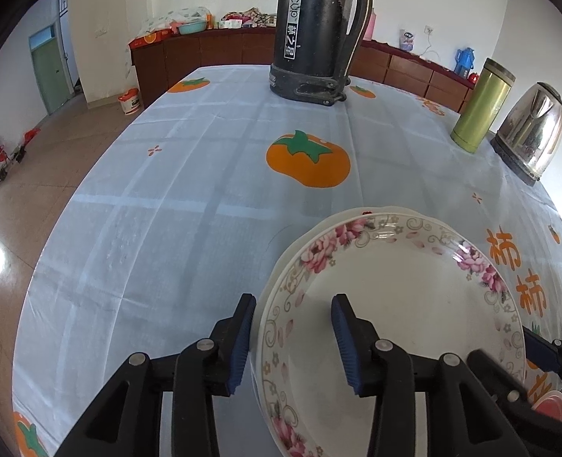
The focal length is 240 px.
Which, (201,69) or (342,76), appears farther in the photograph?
(201,69)

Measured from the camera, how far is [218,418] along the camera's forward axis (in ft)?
0.331

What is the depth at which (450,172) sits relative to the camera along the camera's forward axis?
25.4cm

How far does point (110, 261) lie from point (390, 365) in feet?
0.671

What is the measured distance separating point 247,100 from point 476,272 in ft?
1.186

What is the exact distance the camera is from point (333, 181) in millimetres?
218

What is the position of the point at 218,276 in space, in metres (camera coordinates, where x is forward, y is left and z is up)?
(0.157, 0.044, -0.033)

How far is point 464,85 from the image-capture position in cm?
131.3

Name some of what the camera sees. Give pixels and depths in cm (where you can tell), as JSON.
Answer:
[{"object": "white floral plate", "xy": [396, 305], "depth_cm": 13.0}, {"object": "tall dark thermos jug", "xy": [316, 42], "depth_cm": 24.9}, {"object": "table", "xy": [168, 191], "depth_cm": 20.3}, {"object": "shiny steel kettle", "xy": [530, 130]}, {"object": "brown wooden sideboard", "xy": [213, 50], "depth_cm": 155.1}, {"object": "slim green metal flask", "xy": [480, 107]}]

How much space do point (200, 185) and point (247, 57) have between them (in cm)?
201.5

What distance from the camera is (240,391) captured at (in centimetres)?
11.3

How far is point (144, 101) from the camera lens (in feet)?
6.562

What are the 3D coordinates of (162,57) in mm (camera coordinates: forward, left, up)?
(1579, 1151, 1647)

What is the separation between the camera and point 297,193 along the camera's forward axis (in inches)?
8.10

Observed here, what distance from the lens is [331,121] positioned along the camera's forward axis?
293 millimetres

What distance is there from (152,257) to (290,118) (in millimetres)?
240

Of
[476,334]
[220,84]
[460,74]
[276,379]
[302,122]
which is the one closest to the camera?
[276,379]

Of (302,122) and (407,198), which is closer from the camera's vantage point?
(407,198)
